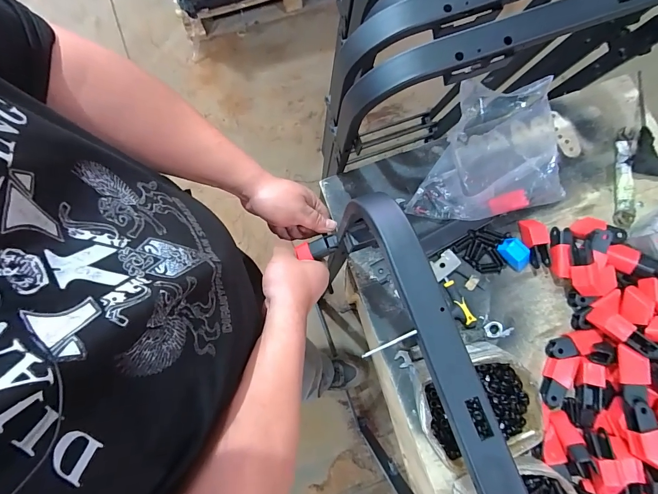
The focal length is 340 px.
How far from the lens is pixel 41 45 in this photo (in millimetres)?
283

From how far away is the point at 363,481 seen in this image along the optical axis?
1274 millimetres

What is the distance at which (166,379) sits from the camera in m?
0.24

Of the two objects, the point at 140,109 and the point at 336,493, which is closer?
the point at 140,109

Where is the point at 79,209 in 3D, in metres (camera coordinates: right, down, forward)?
(-0.176, -0.026, 0.240)

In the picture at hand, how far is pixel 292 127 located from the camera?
4.971ft

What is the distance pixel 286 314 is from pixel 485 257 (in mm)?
385

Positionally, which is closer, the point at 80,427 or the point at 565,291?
the point at 80,427

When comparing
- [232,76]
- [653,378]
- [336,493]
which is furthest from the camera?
[232,76]

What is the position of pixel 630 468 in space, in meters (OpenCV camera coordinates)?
(0.432, 0.318, 0.487)

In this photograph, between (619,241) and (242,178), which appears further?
(619,241)

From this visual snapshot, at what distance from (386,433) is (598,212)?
1.08m

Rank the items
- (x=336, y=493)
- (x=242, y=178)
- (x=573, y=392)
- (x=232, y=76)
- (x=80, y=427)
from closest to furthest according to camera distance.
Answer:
(x=80, y=427) < (x=242, y=178) < (x=573, y=392) < (x=336, y=493) < (x=232, y=76)

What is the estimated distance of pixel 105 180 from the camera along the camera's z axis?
27.5 centimetres

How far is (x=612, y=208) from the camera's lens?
0.60 m

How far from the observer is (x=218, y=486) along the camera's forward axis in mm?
267

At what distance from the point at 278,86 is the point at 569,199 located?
1.34 m

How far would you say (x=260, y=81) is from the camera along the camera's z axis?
1579 mm

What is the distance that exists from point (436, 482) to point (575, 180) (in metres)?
0.57

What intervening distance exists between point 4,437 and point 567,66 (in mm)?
908

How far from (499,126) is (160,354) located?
678mm

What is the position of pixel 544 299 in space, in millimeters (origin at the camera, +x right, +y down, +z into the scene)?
(371, 90, 583)

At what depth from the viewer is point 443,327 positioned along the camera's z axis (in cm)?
26.0
